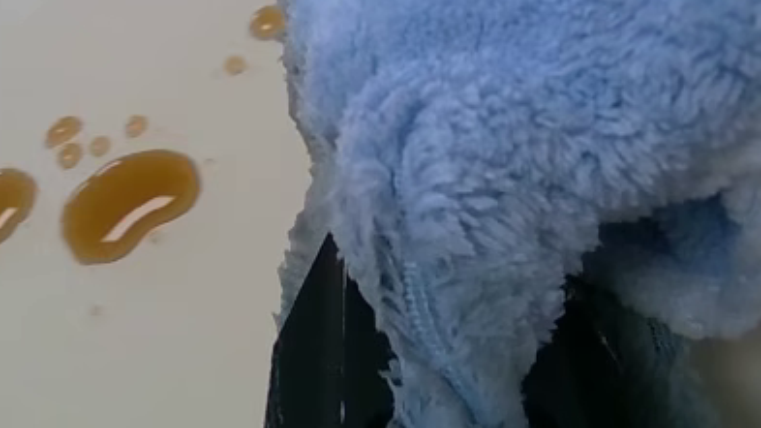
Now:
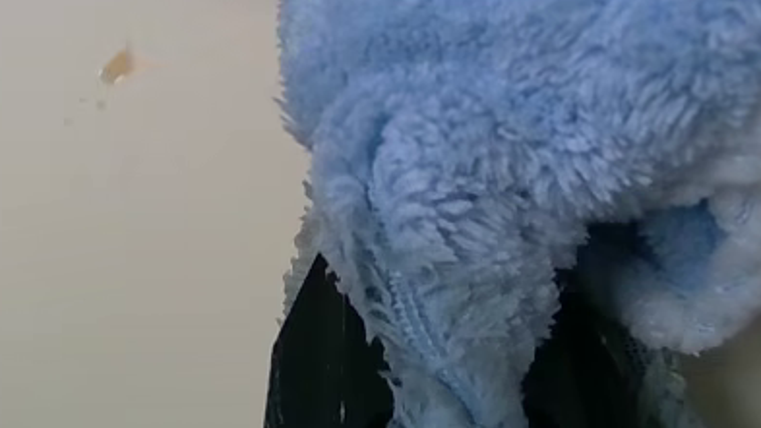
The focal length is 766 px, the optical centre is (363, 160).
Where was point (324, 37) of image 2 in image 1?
moved
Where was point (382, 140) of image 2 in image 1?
moved
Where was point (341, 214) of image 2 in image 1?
moved
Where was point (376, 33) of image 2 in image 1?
moved
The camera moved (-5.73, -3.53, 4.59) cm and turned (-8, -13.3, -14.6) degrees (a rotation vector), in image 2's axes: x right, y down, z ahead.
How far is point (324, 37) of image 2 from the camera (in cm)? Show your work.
Match in image 1: it moved, so can't triangulate
Estimated depth ~ 8.1 cm
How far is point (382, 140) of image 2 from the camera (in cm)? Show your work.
Match in image 1: it moved, so can't triangulate
Estimated depth ~ 7.4 cm
